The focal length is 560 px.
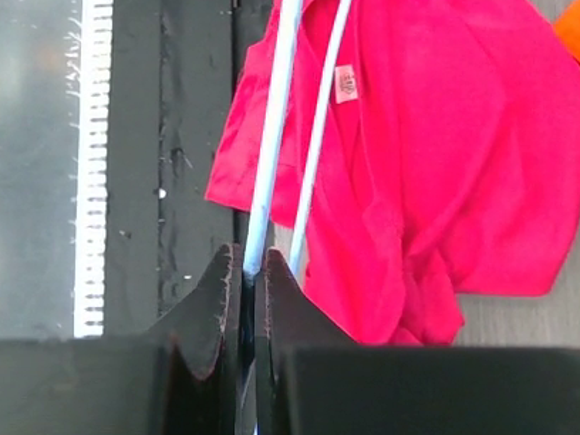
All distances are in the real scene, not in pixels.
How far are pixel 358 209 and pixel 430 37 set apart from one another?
134mm

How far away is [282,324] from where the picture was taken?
92mm

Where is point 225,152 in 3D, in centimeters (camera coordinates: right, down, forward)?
(-5.1, -5.1, 43.8)

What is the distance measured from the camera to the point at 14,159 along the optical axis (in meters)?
0.447

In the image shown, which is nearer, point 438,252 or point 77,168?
point 438,252

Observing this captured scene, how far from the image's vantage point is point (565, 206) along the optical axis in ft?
1.327

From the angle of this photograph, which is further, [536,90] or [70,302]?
[70,302]

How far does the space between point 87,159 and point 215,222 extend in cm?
11.8

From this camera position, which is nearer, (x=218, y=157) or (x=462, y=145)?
(x=462, y=145)

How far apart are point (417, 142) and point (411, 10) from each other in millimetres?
97

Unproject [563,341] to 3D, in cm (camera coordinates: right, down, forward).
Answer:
(19.9, 9.0, 41.6)

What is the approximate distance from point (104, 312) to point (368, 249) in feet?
0.695

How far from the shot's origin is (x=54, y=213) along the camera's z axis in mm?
442

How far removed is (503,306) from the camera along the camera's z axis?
421 millimetres

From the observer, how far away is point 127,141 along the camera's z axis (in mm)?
444

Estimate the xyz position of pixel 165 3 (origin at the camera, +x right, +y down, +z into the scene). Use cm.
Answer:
(-10.4, -17.9, 45.3)

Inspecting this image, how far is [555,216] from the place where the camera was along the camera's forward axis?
1.326 ft

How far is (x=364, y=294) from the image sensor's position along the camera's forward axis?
374 mm

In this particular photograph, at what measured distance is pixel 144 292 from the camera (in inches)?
17.00

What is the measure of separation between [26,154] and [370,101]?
28.2 cm

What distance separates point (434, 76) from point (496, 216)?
0.109 meters
